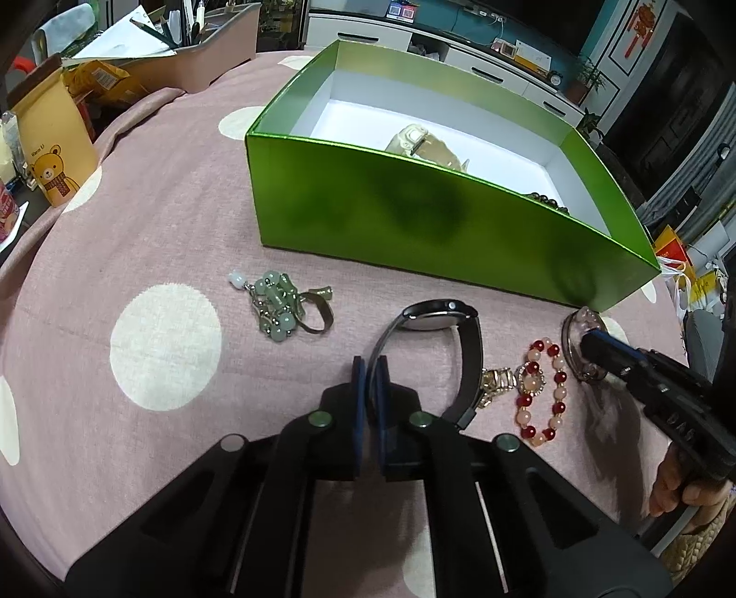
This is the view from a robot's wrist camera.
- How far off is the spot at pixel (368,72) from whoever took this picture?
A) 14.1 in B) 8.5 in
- B
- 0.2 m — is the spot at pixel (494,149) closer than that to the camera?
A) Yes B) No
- B
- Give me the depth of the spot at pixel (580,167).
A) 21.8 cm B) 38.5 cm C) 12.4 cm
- A
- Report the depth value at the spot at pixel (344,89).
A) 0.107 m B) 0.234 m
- B
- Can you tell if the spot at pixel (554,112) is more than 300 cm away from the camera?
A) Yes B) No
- B
